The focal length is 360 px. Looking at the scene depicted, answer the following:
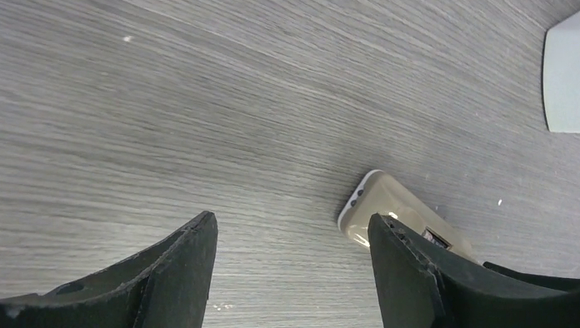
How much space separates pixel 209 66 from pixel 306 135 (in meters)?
0.067

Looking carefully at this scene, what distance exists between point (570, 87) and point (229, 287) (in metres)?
0.301

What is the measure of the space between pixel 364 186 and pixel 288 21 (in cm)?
11.1

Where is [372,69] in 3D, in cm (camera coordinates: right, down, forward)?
(5.1, -5.8, 22.1)

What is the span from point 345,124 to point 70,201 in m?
0.153

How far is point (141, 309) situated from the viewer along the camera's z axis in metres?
0.073

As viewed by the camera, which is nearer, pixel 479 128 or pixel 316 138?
pixel 316 138

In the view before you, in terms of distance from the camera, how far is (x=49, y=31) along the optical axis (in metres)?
0.152

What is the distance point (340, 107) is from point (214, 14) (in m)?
0.088

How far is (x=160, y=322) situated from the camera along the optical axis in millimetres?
82

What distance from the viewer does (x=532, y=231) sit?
1.151ft

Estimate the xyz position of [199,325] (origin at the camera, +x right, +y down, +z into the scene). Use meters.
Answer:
(-0.030, 0.053, 0.118)

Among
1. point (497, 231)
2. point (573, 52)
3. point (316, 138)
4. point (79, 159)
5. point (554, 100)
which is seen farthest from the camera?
point (497, 231)

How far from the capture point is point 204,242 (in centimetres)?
12.6

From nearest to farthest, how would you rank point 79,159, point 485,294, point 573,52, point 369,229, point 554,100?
point 485,294 < point 369,229 < point 79,159 < point 573,52 < point 554,100

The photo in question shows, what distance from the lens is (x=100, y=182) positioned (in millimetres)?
174

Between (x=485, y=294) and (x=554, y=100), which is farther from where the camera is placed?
(x=554, y=100)

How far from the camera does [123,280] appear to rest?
0.085 metres

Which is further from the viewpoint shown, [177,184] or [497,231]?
[497,231]

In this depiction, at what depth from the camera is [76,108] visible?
0.532 feet

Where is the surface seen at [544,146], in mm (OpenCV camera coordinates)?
(236, -16, 322)

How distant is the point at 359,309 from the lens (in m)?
0.272
